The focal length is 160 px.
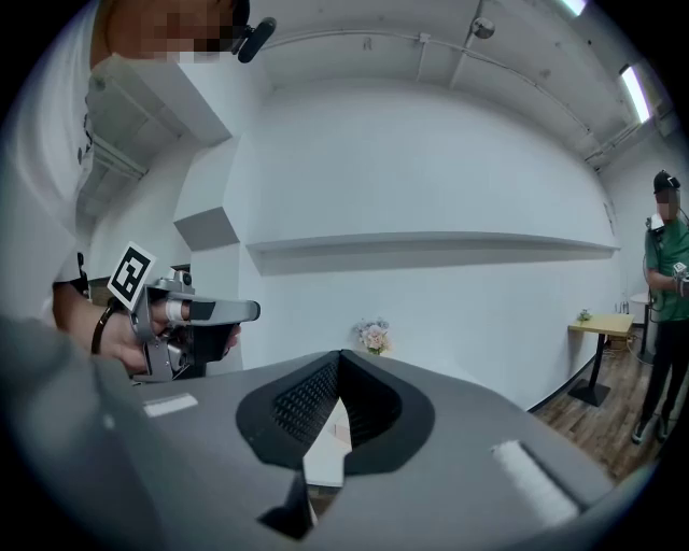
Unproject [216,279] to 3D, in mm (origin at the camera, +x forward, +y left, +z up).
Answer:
(755, 693, -30)

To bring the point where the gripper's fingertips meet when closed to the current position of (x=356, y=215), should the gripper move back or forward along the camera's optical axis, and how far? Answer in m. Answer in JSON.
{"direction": "forward", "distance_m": 0.657}

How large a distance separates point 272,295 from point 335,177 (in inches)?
30.17

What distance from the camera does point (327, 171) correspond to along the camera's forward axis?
0.804 m

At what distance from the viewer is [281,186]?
81.1 centimetres

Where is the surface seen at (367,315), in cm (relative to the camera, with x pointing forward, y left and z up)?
(87.0, -12.9, -23.1)

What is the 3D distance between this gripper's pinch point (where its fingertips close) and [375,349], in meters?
0.682

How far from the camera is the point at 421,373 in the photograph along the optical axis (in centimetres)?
7.3

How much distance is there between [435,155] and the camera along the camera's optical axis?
781 mm

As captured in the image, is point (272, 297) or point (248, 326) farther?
point (272, 297)

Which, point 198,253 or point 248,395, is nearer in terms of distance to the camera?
point 248,395

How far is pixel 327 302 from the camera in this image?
89.7cm

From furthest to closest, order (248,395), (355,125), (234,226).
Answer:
(355,125) > (234,226) > (248,395)

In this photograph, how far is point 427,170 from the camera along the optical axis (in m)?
0.770

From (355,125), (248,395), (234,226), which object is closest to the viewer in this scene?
(248,395)

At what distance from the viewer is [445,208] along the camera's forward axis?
736 mm

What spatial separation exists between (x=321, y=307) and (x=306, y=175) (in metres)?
0.740

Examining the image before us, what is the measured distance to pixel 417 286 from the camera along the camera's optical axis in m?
0.867

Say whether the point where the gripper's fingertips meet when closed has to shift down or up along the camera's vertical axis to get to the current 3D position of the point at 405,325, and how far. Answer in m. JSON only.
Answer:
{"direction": "down", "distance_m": 0.234}

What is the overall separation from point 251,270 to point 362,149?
0.952m

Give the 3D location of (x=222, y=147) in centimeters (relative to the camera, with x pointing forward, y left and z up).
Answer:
(69.3, 73.2, 75.8)

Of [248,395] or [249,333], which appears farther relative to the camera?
[249,333]

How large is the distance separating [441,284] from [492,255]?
44.6 cm

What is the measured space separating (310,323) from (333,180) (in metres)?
0.798

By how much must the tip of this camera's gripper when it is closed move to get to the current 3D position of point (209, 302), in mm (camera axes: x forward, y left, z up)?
(38, 138, 22)

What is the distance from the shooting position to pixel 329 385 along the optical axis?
9.1 cm

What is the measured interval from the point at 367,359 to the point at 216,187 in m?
0.990
